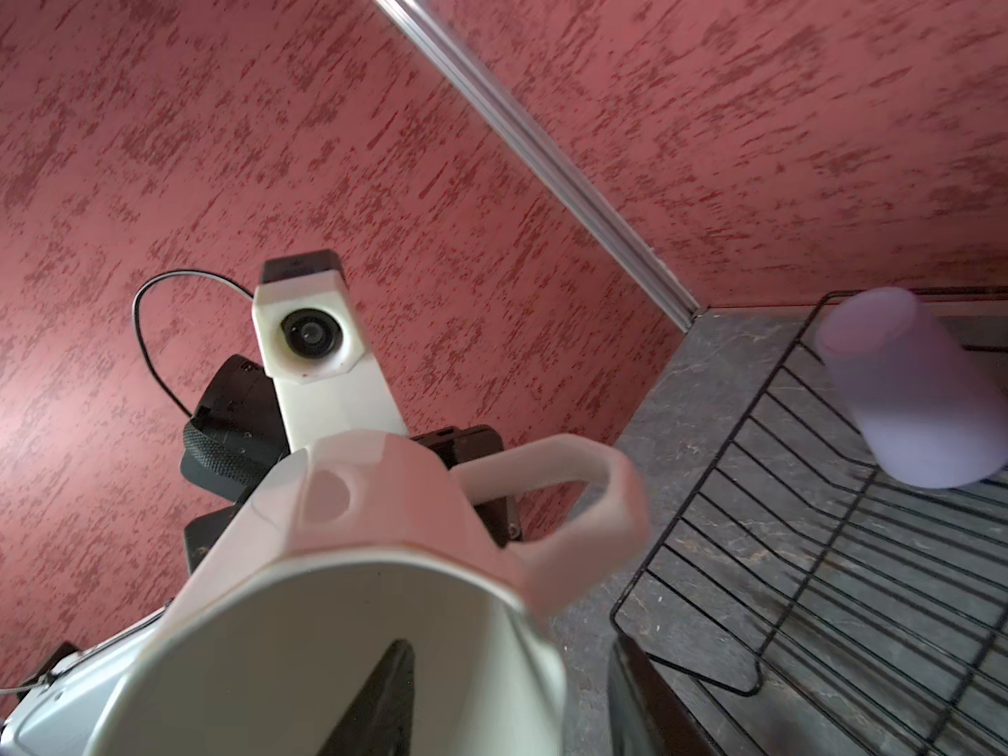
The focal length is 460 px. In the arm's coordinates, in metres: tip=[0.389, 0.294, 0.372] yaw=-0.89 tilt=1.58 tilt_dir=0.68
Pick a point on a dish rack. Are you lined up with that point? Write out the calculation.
Dish rack: pixel (913, 651)
Spot straight below the gripper: (544, 693)
Offset right in the image: about 0.041 m
Offset up in the image: about 0.151 m
Image right, in the arm's axes = (cos(yaw), sin(yaw)) = (cos(-0.89), sin(-0.89)) = (0.629, -0.777)
Image up, in the arm's axes = (-sin(yaw), cos(yaw)) = (0.777, 0.629)
Move = offset right * image right + offset up * image up = 0.041 * (0.629, -0.777) + 0.151 * (0.777, 0.629) = (0.143, 0.063) m
Goal = tip + move = (0.389, 0.294) + (0.143, 0.063) = (0.532, 0.357) m
Distance to move = sqrt(0.143^2 + 0.063^2) = 0.156 m
Lined up (within 0.02 m)? 0.156 >= 0.02, so no
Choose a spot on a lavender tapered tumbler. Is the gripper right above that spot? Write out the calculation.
Lavender tapered tumbler: pixel (941, 425)
Spot straight below the gripper: (544, 693)
Offset right in the image: about 0.148 m
Offset up in the image: about 0.200 m
Image right, in the arm's axes = (cos(yaw), sin(yaw)) = (cos(-0.89), sin(-0.89)) = (0.629, -0.777)
Image up, in the arm's axes = (-sin(yaw), cos(yaw)) = (0.777, 0.629)
Move = offset right * image right + offset up * image up = 0.148 * (0.629, -0.777) + 0.200 * (0.777, 0.629) = (0.248, 0.011) m
Goal = tip + move = (0.389, 0.294) + (0.248, 0.011) = (0.637, 0.305) m
Distance to move = sqrt(0.248^2 + 0.011^2) = 0.248 m
Lined up (within 0.02 m)? 0.248 >= 0.02, so no
